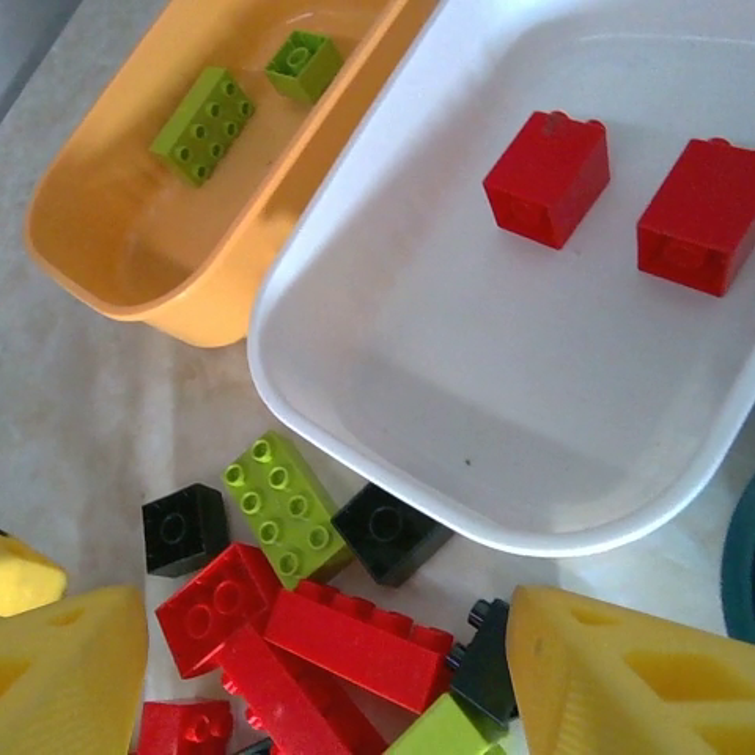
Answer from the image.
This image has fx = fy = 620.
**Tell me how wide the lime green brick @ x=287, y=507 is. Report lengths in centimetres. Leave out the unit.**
3.3

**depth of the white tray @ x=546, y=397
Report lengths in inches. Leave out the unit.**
9.4

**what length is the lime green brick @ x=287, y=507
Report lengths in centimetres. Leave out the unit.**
6.3

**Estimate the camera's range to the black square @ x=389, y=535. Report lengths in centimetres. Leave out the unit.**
22.7

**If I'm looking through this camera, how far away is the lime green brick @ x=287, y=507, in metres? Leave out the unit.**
0.249

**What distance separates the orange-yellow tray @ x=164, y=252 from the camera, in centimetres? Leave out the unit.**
37.3

